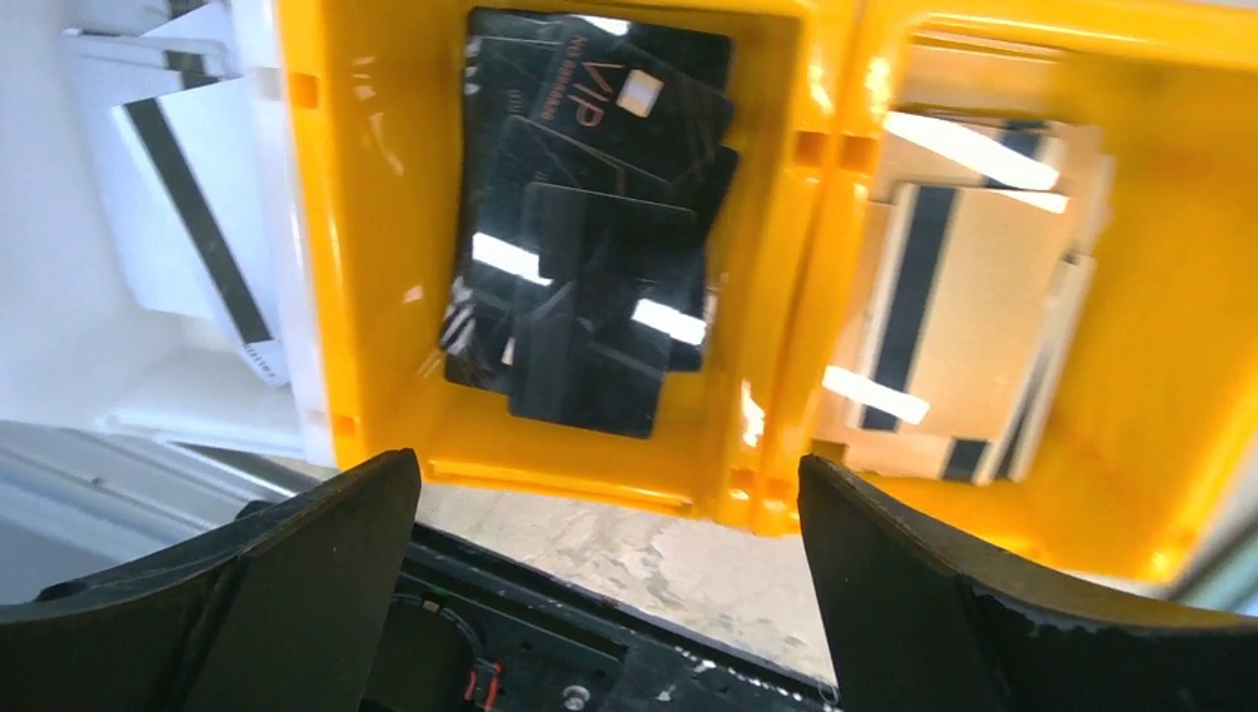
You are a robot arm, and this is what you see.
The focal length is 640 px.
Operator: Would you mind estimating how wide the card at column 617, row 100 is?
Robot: 3.0 cm.
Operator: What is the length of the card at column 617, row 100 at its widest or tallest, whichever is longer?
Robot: 5.3 cm.
